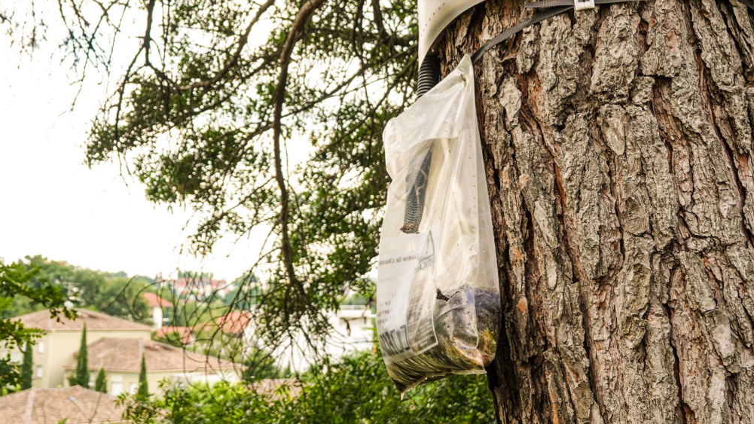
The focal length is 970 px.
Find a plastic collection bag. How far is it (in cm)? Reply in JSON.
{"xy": [436, 241], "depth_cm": 147.2}
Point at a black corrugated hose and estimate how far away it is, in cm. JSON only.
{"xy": [424, 157], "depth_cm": 156.0}
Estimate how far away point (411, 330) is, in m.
1.433
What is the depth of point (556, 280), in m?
1.377
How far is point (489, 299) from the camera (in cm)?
140.0
